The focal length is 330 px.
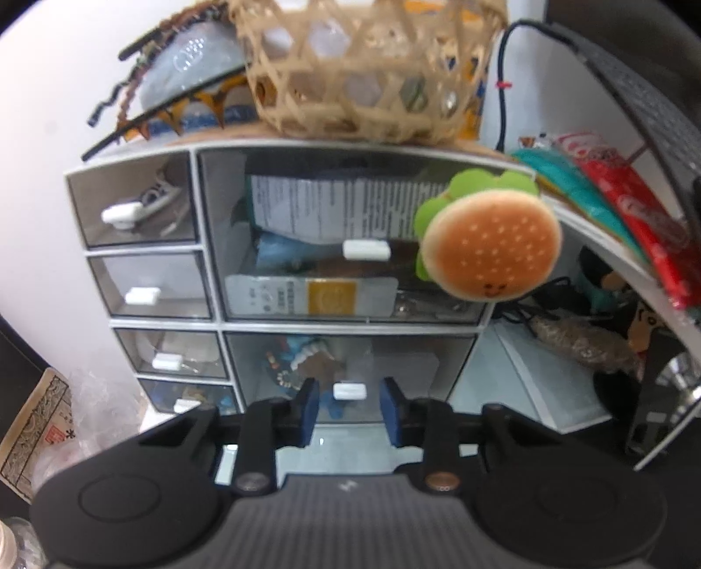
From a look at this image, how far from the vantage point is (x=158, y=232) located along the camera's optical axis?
12.8 centimetres

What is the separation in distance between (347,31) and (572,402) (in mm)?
317

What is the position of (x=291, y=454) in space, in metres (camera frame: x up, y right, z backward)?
(-0.099, -0.039, -0.202)

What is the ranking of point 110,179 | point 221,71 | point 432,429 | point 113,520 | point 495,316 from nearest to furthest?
point 113,520 → point 432,429 → point 110,179 → point 221,71 → point 495,316

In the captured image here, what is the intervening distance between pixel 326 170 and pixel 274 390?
0.450ft

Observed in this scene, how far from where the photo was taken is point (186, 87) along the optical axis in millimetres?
132

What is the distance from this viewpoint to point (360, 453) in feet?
0.676

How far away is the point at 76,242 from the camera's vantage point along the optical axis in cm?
27.0

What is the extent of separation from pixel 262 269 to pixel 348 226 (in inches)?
1.81

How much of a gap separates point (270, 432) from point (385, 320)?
0.327 feet

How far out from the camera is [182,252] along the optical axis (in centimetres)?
13.4

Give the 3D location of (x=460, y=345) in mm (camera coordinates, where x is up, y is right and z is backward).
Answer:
(-22, 66, -183)

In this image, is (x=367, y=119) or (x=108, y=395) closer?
(x=367, y=119)

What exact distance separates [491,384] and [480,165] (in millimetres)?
203

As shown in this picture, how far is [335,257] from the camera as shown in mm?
148

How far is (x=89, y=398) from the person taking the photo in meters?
0.308

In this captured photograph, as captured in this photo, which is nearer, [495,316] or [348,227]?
[348,227]

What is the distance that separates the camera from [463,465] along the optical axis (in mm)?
63

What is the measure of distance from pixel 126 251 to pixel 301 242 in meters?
0.088

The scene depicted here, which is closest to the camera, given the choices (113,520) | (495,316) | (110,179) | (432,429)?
(113,520)

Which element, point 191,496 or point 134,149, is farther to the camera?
point 134,149

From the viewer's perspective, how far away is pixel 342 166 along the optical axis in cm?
12.1

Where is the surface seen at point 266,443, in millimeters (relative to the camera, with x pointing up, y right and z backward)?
(-34, -20, -74)
